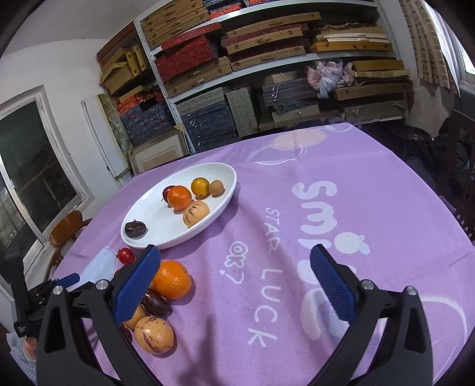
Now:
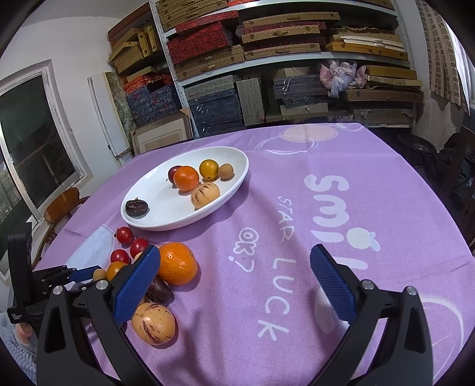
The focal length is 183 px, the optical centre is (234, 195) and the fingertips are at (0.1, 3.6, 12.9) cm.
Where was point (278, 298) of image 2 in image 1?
[267, 307]
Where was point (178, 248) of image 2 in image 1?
[172, 265]
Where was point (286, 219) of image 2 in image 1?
[272, 231]
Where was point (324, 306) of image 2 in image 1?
[309, 314]
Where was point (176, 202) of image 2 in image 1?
[171, 222]
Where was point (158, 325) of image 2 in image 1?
[157, 335]
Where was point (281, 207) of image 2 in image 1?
[267, 219]
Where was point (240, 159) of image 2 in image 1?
[228, 174]
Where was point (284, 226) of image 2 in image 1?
[270, 238]
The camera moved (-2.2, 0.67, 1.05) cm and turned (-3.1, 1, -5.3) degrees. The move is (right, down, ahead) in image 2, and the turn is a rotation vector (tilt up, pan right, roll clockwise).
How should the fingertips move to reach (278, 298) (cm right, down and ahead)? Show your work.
Match in image 1: (267, 307)
Lens distortion: too large to triangulate
Estimated depth: about 14.7 cm
Right of the camera: about 4.1 cm
Down from the camera: about 9.6 cm
From the fingertips = (right, down, depth) - fingertips = (4.1, 9.6, 14.7) - (0.1, 3.6, 12.9) = (4.0, 6.0, 1.8) cm
Would the fingertips close on that exact spot? no
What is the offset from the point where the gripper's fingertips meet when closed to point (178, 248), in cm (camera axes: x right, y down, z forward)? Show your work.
Match in image 1: (172, 265)
Lens distortion: too large to triangulate
Estimated depth: about 17.8 cm
Right of the camera: about -5.8 cm
Down from the camera: about 5.5 cm
From the fingertips = (right, down, depth) - fingertips = (-5.8, 5.5, 17.8) - (0.1, 3.6, 12.9) = (-5.9, 1.9, 4.9) cm
Would the fingertips close on that exact spot? no
